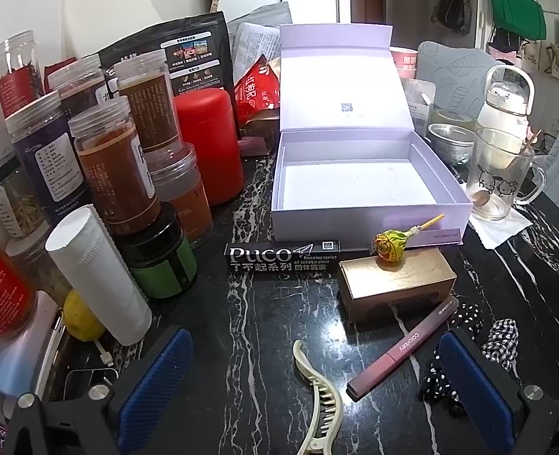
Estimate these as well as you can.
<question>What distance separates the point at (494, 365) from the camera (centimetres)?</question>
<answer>6.7 centimetres</answer>
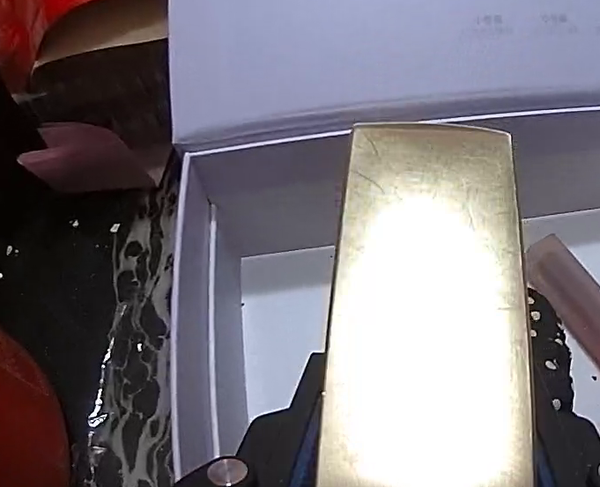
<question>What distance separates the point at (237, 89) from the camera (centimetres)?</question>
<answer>14.1 centimetres</answer>
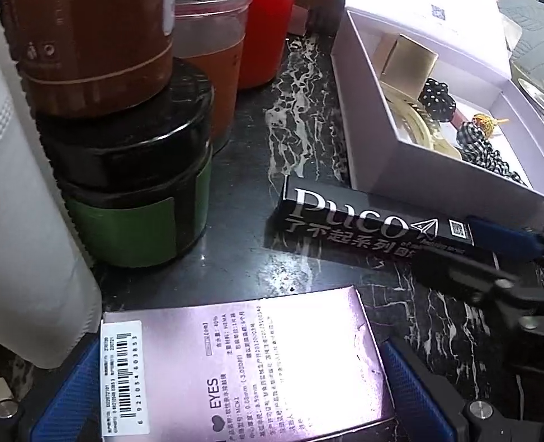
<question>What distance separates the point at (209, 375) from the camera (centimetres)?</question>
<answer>9.5 centimetres</answer>
